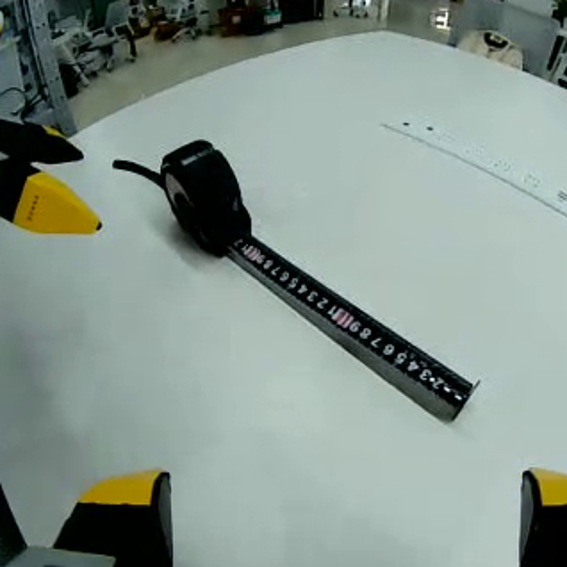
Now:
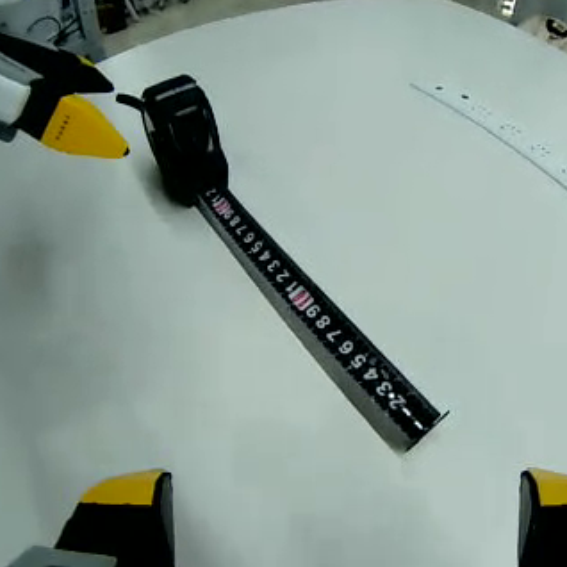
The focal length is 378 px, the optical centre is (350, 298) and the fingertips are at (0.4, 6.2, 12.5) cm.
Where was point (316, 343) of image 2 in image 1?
[364, 350]
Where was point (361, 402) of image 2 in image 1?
[408, 388]
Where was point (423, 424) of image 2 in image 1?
[461, 395]
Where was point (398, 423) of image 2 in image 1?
[443, 398]
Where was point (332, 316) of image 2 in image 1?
[372, 327]
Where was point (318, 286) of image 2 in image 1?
[354, 305]
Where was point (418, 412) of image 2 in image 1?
[456, 387]
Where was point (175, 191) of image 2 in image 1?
[207, 245]
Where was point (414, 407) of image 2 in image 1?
[452, 384]
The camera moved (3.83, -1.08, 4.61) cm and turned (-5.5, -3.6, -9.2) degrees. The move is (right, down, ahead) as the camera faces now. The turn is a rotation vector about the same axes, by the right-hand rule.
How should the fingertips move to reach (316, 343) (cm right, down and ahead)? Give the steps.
Same point in image 1: (364, 350)
Lens distortion: small
Corrected for the turn = (364, 350) rotated by (5.5, 3.6, 9.2) degrees = (382, 317)
Shift in x = 382 - 316 = 66 px
Pixels from centre = 382 - 350 = 32 px
Depth = (focal length * move right - pixels from centre * move ahead) / shift = (378 * 3.83 - 32 * 4.61) / 66 = (1447.74 - 147.52) / 66 = 1300.22 / 66 = 19.7 cm
Right of the camera = (x - centre x) * depth / focal length = (316 - 350) * 19.7 / 378 = -1.8 cm
Down from the camera = (y - centre y) * depth / focal length = (343 - 298) * 19.7 / 378 = 2.3 cm
Offset = (right, down, depth) - fingertips = (-1.8, 2.3, 19.7) - (0.4, 6.2, 12.5) = (-2.2, -3.9, 7.2) cm
Would closing now pinch that exact spot? no
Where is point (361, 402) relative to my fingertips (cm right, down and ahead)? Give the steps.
Same point in image 1: (408, 388)
Lens distortion: small
Corrected for the turn = (408, 388) rotated by (5.5, 3.6, 9.2) degrees = (419, 361)
Shift in x = 419 - 361 = 58 px
Pixels from centre = 419 - 350 = 69 px
Depth = (focal length * move right - pixels from centre * move ahead) / shift = (378 * 3.83 - 69 * 4.61) / 58 = (1447.74 - 318.09) / 58 = 1129.65 / 58 = 19.5 cm
Right of the camera ≈ 0.5 cm
Down from the camera ≈ 5.5 cm
Offset = (right, down, depth) - fingertips = (0.5, 5.5, 19.5) - (0.4, 6.2, 12.5) = (0.1, -0.7, 7.0) cm
Would closing now pinch that exact spot? no
